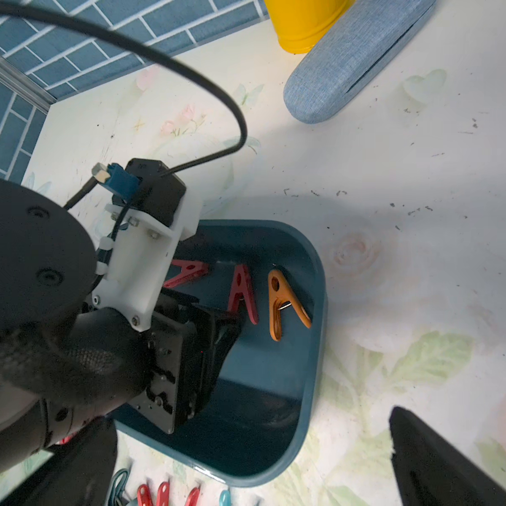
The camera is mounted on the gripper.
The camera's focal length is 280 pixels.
[INFO] range to the orange clothespin at x=281, y=294 from gripper tips (centimetres): 16.0
[INFO] the red clothespin at x=242, y=280 from gripper fingertips (centimetres): 18.2
